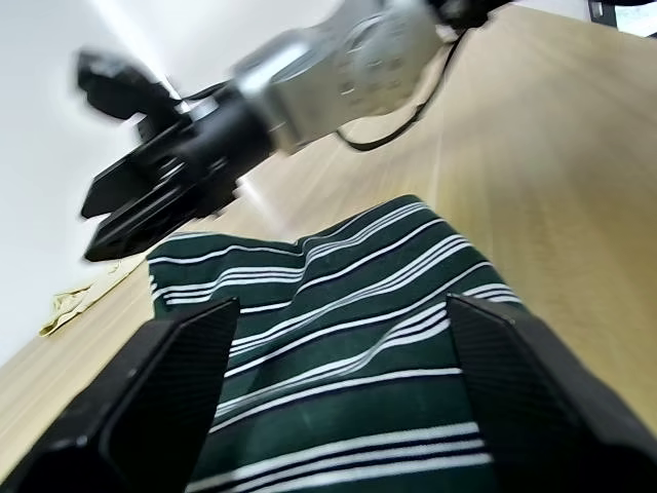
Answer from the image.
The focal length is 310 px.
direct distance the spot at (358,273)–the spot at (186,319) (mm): 99
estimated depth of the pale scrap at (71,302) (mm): 570
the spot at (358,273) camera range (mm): 159
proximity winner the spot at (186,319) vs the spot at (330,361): spot at (186,319)
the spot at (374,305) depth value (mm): 135
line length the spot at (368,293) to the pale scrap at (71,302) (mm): 656
